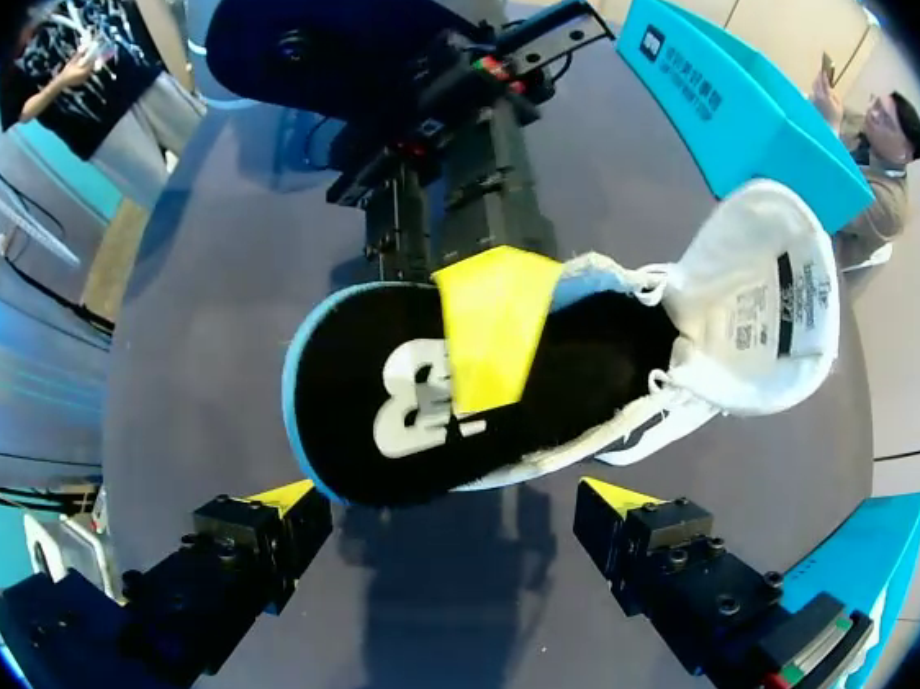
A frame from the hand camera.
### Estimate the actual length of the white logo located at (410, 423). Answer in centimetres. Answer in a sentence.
It's about 2.7 cm long.

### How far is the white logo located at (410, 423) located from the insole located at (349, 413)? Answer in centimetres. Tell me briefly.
Best guess: 1.6 cm.

